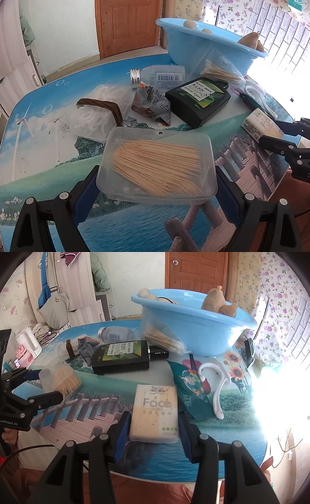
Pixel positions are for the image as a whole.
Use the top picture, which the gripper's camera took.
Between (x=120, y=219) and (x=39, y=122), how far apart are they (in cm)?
18.2

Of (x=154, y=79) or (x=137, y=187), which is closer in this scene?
(x=137, y=187)

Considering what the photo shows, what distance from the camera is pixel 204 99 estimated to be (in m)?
0.164

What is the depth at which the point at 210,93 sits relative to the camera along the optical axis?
177 mm

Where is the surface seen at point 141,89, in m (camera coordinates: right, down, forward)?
(-0.014, -0.037, 0.136)

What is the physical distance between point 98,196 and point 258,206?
12.3 cm

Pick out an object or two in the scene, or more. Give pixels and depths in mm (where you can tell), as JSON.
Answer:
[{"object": "black bottle", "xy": [198, 101], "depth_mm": 160}, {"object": "tissue pack", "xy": [262, 125], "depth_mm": 148}, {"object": "clear bottle", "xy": [160, 76]}, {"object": "picture-printed table", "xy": [43, 136], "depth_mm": 142}, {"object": "blue basin", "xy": [200, 46], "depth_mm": 176}]

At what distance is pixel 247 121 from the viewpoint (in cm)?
15.9

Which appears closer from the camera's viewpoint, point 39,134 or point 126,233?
point 126,233

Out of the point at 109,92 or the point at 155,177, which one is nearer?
the point at 155,177

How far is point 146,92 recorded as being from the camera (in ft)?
0.453

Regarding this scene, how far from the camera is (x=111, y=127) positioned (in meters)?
0.130

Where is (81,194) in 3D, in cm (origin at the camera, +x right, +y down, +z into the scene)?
(-4.5, 4.1, 6.7)

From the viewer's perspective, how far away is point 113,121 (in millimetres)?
131

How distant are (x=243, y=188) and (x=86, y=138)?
175mm

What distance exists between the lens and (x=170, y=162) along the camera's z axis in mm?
97

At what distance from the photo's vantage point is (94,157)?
0.131 meters

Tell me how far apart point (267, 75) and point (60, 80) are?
4.670 ft
